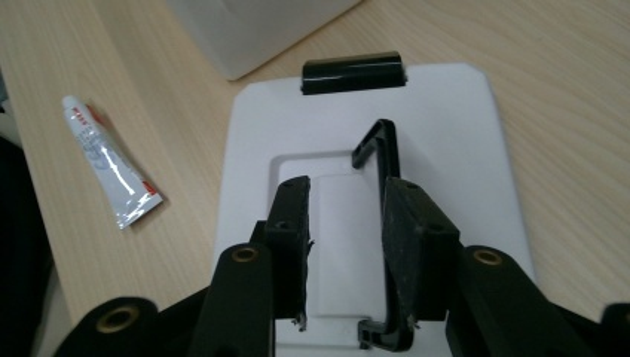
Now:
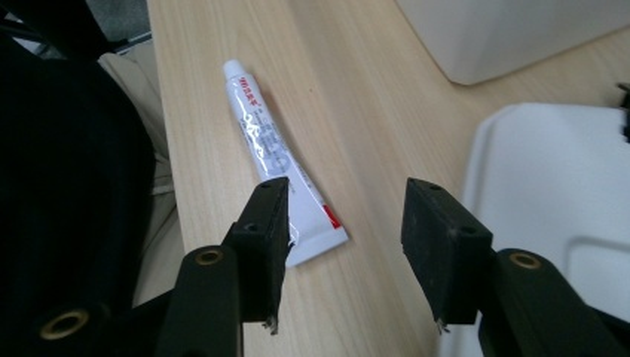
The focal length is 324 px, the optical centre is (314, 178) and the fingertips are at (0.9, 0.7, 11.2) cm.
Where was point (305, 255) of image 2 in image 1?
[133, 217]
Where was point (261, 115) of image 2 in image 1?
[90, 131]
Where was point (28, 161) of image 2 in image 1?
out of view
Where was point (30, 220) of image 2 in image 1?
out of view
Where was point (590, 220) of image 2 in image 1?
[288, 145]
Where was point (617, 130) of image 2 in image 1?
[298, 88]
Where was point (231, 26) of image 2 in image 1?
[71, 71]
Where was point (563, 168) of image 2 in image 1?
[271, 119]
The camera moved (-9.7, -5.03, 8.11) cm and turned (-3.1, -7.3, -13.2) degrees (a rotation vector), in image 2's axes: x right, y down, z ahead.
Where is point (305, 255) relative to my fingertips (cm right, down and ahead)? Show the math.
Same point in image 1: (133, 217)
Lens distortion: small
Corrected for the turn = (133, 217) rotated by (3.1, 7.3, 13.2) degrees = (182, 163)
Disparity in x = 182 - 305 = -123 px
Pixels from centre = 182 - 314 = -132 px
Depth = (focal length × move right - pixels from centre × move ahead) / disparity = (324 × (-9.7) - (-132) × 8.11) / (-123) = (-3142.8 - (-1070.52)) / (-123) = -2072.28 / (-123) = 16.8 cm
Right of the camera = (x - centre x) × depth / focal length = (305 - 314) × 16.8 / 324 = -0.5 cm
Down from the camera = (y - centre y) × depth / focal length = (255 - 178) × 16.8 / 324 = 4.0 cm
Offset = (right, down, depth) - fingertips = (-0.5, 4.0, 16.8) - (0.9, 0.7, 11.2) = (-1.4, 3.3, 5.6) cm
Between the fingers? no
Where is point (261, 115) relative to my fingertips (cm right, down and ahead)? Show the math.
Same point in image 1: (90, 131)
Lens distortion: small
Corrected for the turn = (90, 131) rotated by (3.1, 7.3, 13.2) degrees = (161, 75)
Disparity in x = 161 - 261 = -100 px
Pixels from centre = 161 - 314 = -153 px
Depth = (focal length × move right - pixels from centre × move ahead) / disparity = (324 × (-9.7) - (-153) × 8.11) / (-100) = (-3142.8 - (-1240.83)) / (-100) = -1901.97 / (-100) = 19.0 cm
Right of the camera = (x - centre x) × depth / focal length = (261 - 314) × 19.0 / 324 = -3.1 cm
Down from the camera = (y - centre y) × depth / focal length = (115 - 178) × 19.0 / 324 = -3.7 cm
Offset = (right, down, depth) - fingertips = (-3.1, -3.7, 19.0) - (0.9, 0.7, 11.2) = (-4.0, -4.4, 7.8) cm
Between the fingers? no
